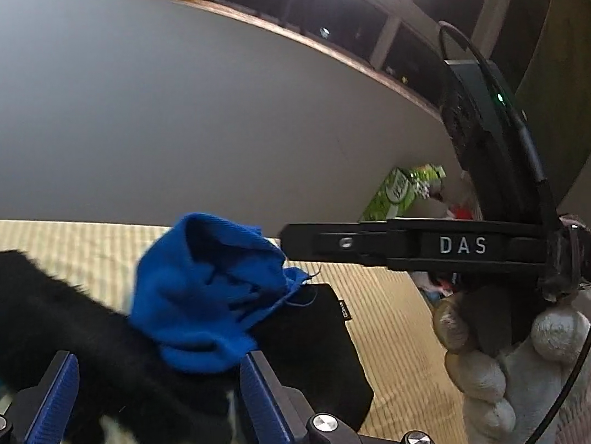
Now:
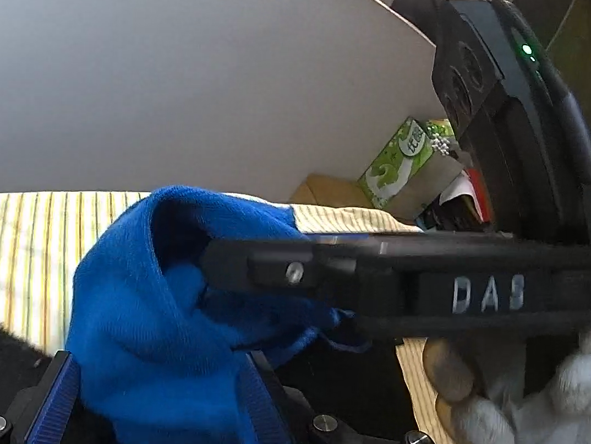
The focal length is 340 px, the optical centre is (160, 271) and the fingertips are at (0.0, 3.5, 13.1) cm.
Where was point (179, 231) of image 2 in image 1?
[201, 239]
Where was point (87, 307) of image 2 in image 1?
[145, 278]
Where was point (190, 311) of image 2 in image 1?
[205, 281]
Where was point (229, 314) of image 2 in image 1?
[228, 286]
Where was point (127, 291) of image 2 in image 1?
[171, 268]
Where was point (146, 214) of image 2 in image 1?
[183, 226]
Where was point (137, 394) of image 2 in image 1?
[172, 329]
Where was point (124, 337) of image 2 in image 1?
[168, 292]
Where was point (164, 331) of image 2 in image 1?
[191, 291]
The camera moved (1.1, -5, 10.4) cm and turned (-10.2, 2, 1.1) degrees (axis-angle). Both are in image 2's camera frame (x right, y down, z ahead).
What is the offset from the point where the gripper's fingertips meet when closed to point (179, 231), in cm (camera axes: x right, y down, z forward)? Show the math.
Same point in image 1: (201, 239)
Lens distortion: small
With the camera's turn undone = (201, 239) rotated by (10.2, -2, -1.1) degrees = (189, 176)
Shift in y = 176 - 231 = -55 px
Pixels from centre = 176 - 271 = -95 px
Depth = (focal length * move down - pixels from centre * move ahead) / shift = (340 * (-5) - (-95) * 10.4) / (-55) = (-1700 - (-988)) / (-55) = -712 / (-55) = 12.9 cm
Right of the camera = (x - centre x) * depth / focal length = (179 - 160) * 12.9 / 340 = 0.7 cm
Down from the camera = (y - centre y) * depth / focal length = (231 - 271) * 12.9 / 340 = -1.5 cm
Offset = (right, down, depth) - fingertips = (0.7, -1.5, 12.9) - (0.0, 3.5, 13.1) = (0.7, -5.0, -0.2) cm
Is that point where the fingertips would close? no
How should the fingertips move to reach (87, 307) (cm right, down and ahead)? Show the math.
Same point in image 1: (145, 278)
Lens distortion: small
With the camera's turn undone = (145, 278) rotated by (10.2, -2, -1.1) degrees = (132, 217)
Shift in y = 217 - 307 = -90 px
Pixels from centre = 217 - 271 = -54 px
Depth = (focal length * move down - pixels from centre * move ahead) / shift = (340 * (-5) - (-54) * 10.4) / (-90) = (-1700 - (-561.6)) / (-90) = -1138.4 / (-90) = 12.6 cm
Right of the camera = (x - centre x) * depth / focal length = (87 - 160) * 12.6 / 340 = -2.7 cm
Down from the camera = (y - centre y) * depth / focal length = (307 - 271) * 12.6 / 340 = 1.3 cm
Offset = (right, down, depth) - fingertips = (-2.7, 1.3, 12.6) - (0.0, 3.5, 13.1) = (-2.7, -2.2, -0.5) cm
Is that point where the fingertips would close? no
